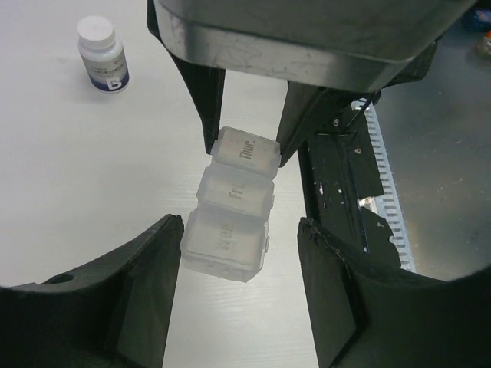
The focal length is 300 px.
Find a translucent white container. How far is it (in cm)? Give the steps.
Pixel: (242, 192)
Opposite edges: (202, 180), (273, 201)
Span in pixels = sqrt((273 - 202)^2 + (201 - 180)^2) = 74 px
Physical span ≈ 4.2 cm
Distance from the camera = focal length * physical span / span in pixels = 300 * 4.2 / 74 = 17.0 cm
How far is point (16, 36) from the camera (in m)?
0.411
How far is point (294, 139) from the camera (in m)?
0.168
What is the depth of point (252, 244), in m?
0.159
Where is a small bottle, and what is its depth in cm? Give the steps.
Pixel: (101, 50)
Opposite edges: (84, 61), (122, 46)
Span in pixels = sqrt((122 - 84)^2 + (61 - 46)^2) = 41 px
Physical span ≈ 4.9 cm
Distance from the camera = focal length * physical span / span in pixels = 300 * 4.9 / 41 = 35.9 cm
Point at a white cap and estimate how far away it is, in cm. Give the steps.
Pixel: (96, 30)
Opposite edges: (78, 32), (113, 32)
Span in pixels = 113 - 78 = 35 px
Physical span ≈ 3.7 cm
Distance from the camera = focal length * physical span / span in pixels = 300 * 3.7 / 35 = 31.7 cm
